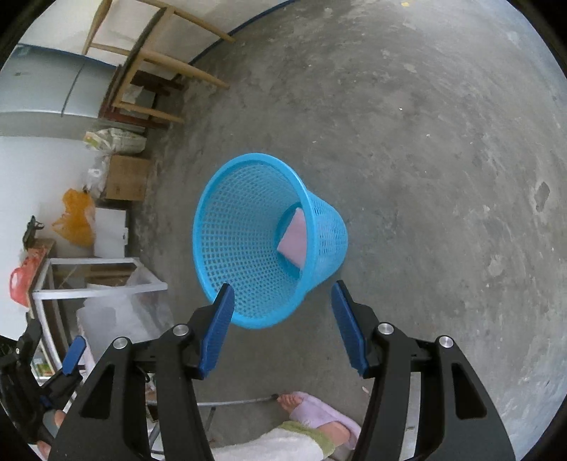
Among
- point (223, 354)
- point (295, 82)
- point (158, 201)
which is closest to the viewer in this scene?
point (295, 82)

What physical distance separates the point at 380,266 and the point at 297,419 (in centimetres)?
44.2

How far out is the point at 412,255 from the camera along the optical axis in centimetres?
33.8

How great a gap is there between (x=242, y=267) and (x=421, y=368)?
0.379 metres

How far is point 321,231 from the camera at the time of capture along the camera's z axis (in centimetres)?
25.2

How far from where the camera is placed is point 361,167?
398 millimetres

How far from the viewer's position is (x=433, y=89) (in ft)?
0.939

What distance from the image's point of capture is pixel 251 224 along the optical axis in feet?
1.439

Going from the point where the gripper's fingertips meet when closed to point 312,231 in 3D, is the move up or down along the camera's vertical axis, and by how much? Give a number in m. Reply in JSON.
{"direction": "up", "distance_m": 0.039}

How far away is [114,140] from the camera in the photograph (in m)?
1.096

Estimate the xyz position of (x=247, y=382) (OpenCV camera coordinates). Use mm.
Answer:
(-111, 490, 596)

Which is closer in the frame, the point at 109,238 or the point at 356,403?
the point at 356,403

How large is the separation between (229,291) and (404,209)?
0.354 meters

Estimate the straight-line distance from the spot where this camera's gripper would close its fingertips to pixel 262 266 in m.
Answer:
0.323

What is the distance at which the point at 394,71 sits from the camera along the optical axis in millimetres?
333

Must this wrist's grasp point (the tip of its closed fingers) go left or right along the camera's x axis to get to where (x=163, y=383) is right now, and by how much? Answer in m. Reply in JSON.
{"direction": "left", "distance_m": 0.040}

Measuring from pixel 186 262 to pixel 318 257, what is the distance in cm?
71.3

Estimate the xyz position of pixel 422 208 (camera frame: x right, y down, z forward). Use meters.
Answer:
(0.249, -0.045, 0.327)

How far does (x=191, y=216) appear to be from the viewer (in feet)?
2.566

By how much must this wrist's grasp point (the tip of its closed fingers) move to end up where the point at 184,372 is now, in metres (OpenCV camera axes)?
(-0.035, 0.011, -0.070)

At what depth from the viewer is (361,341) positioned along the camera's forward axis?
6.7 centimetres

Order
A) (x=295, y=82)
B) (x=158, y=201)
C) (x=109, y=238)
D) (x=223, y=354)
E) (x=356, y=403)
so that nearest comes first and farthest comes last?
(x=356, y=403)
(x=295, y=82)
(x=223, y=354)
(x=158, y=201)
(x=109, y=238)

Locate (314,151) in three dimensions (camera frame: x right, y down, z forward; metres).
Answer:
(0.075, -0.186, 0.464)

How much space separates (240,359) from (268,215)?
48.0 cm

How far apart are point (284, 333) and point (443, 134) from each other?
56.6 centimetres

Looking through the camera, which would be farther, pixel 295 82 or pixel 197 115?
pixel 197 115
